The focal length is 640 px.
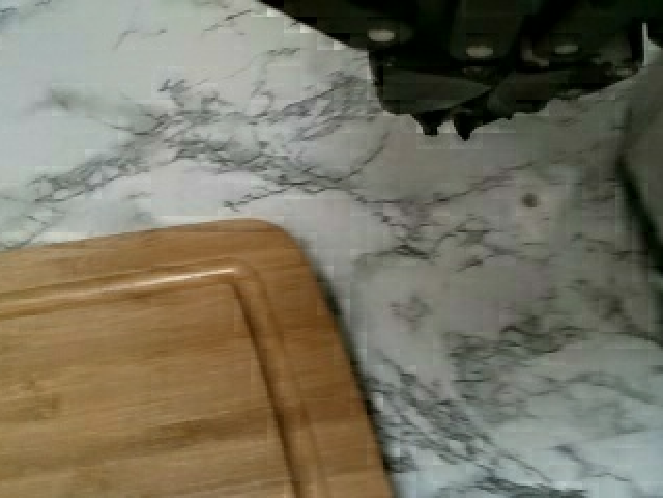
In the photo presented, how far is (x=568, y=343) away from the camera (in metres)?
0.214

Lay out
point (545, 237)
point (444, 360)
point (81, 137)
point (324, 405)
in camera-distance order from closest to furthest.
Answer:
1. point (324, 405)
2. point (444, 360)
3. point (545, 237)
4. point (81, 137)

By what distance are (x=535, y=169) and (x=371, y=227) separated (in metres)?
0.068

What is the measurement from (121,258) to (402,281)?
0.313 ft

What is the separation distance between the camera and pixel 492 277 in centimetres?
22.6

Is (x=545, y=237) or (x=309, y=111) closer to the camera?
(x=545, y=237)

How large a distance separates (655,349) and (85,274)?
188 mm

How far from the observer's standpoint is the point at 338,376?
0.192m

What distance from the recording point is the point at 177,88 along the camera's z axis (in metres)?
0.266

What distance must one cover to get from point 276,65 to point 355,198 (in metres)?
0.074

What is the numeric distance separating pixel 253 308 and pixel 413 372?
0.057 m

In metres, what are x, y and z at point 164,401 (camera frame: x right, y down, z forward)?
(-0.049, 0.045, 0.188)

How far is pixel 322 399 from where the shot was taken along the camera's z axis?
189mm

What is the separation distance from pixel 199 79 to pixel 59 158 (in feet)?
0.212

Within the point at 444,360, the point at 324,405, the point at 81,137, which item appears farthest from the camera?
the point at 81,137

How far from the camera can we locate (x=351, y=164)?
248 millimetres

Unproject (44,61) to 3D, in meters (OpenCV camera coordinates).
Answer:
(-0.122, -0.080, 0.273)

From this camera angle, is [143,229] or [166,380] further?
[143,229]

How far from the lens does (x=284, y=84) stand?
0.267m

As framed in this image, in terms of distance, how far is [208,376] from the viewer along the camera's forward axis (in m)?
0.191

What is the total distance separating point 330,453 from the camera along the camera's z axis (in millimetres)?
181

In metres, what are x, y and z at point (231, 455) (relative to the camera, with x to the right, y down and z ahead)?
(-0.028, 0.058, 0.181)

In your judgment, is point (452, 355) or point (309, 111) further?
point (309, 111)
